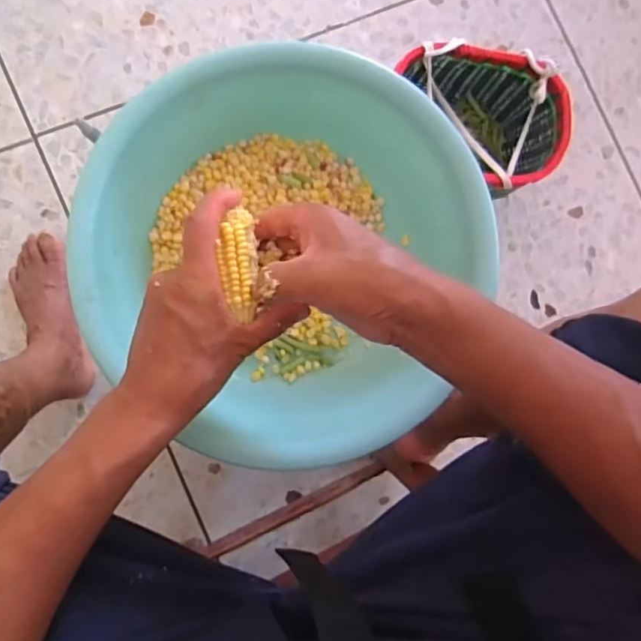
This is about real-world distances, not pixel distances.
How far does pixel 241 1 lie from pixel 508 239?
587 mm

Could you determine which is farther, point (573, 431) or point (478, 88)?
point (478, 88)

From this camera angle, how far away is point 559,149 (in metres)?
0.722

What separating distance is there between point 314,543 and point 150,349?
58.9 cm

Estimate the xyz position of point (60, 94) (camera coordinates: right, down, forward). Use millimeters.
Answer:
(-400, -349, 741)

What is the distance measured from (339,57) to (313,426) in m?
0.317

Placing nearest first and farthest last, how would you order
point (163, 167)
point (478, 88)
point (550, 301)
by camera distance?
point (163, 167) → point (478, 88) → point (550, 301)

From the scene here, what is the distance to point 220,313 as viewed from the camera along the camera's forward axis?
1.094 ft

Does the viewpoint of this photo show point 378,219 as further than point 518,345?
Yes

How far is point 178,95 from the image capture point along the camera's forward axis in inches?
16.82

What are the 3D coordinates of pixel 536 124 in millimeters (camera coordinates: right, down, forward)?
(322, -299, 793)

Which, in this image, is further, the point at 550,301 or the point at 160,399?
the point at 550,301

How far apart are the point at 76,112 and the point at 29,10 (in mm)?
175

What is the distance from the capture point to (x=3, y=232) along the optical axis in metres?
0.725

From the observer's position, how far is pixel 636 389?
30.9 cm

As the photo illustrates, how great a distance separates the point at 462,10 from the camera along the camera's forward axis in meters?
0.870

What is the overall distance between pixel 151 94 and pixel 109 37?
0.467 m

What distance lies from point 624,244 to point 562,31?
38.6 cm

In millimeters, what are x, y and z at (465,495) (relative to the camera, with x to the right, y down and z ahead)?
(106, 129, 416)

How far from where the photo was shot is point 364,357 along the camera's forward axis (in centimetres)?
54.4

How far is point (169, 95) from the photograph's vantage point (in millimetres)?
422

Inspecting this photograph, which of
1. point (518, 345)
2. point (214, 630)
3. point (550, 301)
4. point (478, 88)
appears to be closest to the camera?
point (518, 345)

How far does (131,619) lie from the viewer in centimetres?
36.5
